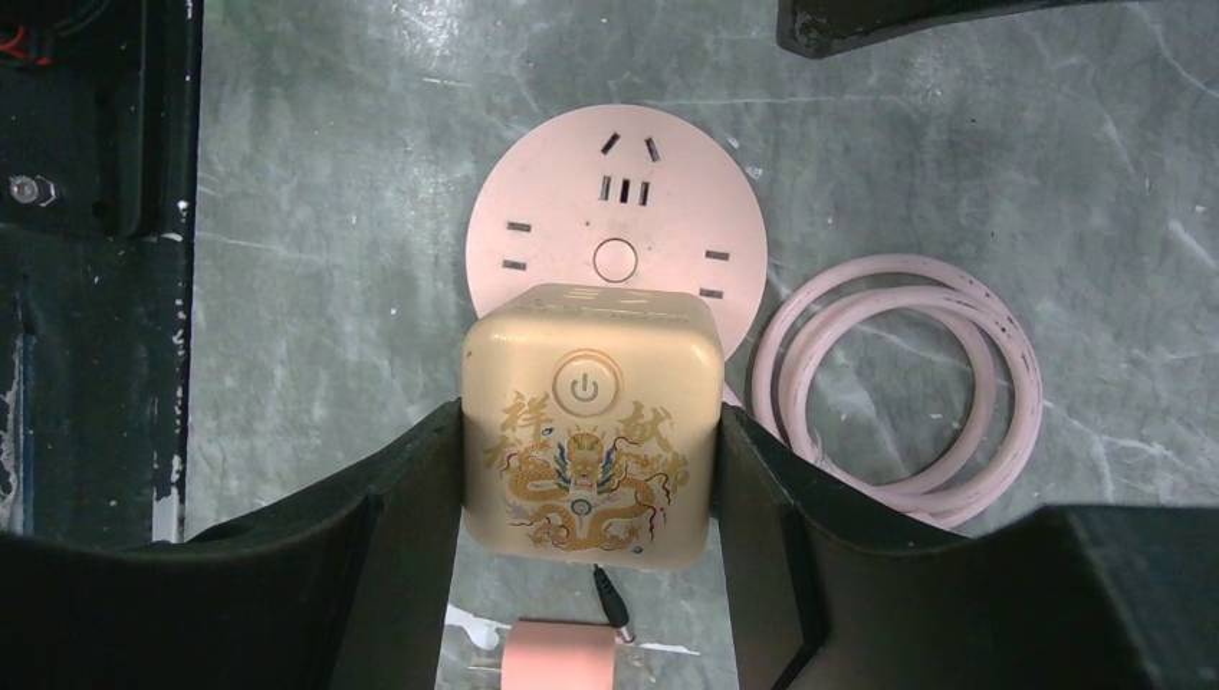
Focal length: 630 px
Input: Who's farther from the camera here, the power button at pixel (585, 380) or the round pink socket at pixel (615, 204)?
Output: the round pink socket
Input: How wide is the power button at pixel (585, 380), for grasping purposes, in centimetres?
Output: about 1.3 cm
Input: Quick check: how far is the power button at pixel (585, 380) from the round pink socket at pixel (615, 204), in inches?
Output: about 3.6 in
